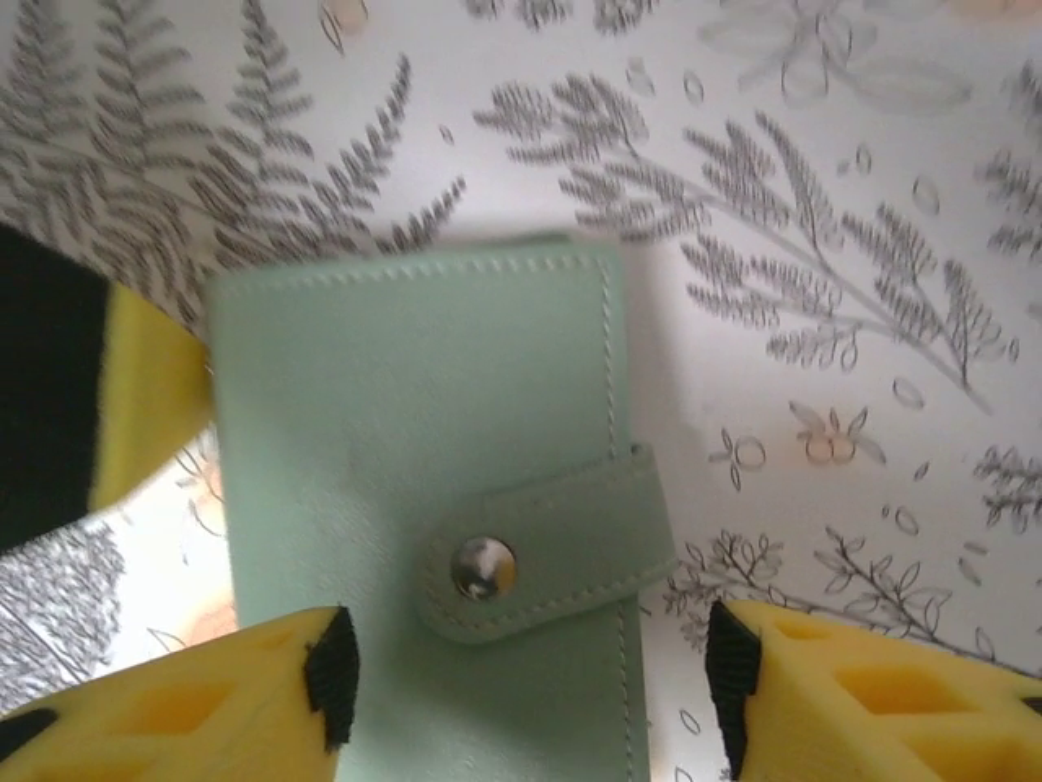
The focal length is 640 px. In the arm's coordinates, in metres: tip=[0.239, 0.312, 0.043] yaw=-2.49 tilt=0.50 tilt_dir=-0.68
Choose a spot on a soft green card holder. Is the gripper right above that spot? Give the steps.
Soft green card holder: at (424, 473)
Where the gripper would land: (541, 610)
Error right in the image ≈ -0.020 m
Error up in the image ≈ 0.023 m
Image right, in the arm's axes = (cos(yaw), sin(yaw)) = (cos(-2.49), sin(-2.49)) = (-0.795, -0.606)
Image up, in the arm's axes = (-sin(yaw), cos(yaw)) = (0.606, -0.795)
Move = error right · image right + error up · image up = -0.020 · (-0.795, -0.606) + 0.023 · (0.606, -0.795) = (0.030, -0.006) m
New position = tip + move = (0.239, 0.312) + (0.030, -0.006) = (0.269, 0.306) m
Distance to move = √(0.030² + (-0.006)²) = 0.031 m
Lined up (within 0.02 m)? 0.031 ≥ 0.02, so no
